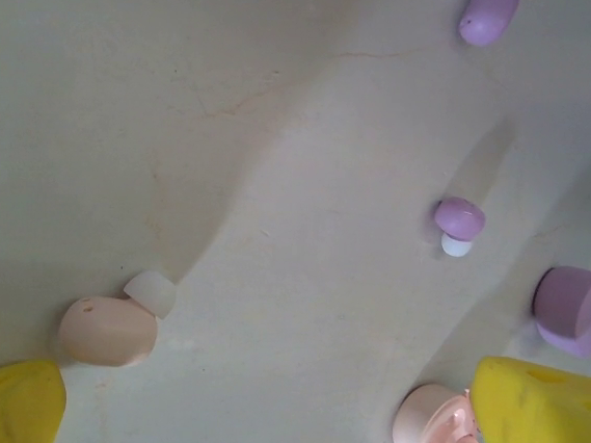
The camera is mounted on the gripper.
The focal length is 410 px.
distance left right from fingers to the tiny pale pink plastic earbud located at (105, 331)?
Left by 3.6 centimetres
